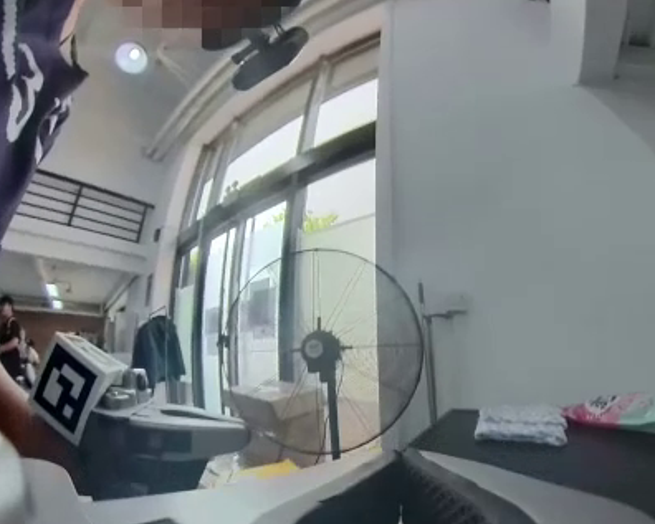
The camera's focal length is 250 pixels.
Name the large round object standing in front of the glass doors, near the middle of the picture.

It is a large fan with a round wire cage.

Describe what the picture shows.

A tilted view of a bright, white-walled room with tall windows, a big fan, a black table with a few items on it, and people at the left.

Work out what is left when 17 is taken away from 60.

43

Where along the depth axis is the pink packet at (619,410), counting from the camera? [cm] No need to be exact.

21 centimeters.

Depth estimate for the folded cloth at (525,425), please. [cm] No need to be exact.

33 centimeters.

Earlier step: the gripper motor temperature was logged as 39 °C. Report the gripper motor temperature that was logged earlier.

The logged gripper motor temperature was 39 °C.

what depth is point (588,430) at
[cm] No need to be exact.

24 centimeters.

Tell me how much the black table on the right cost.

Can't tell from the photo.

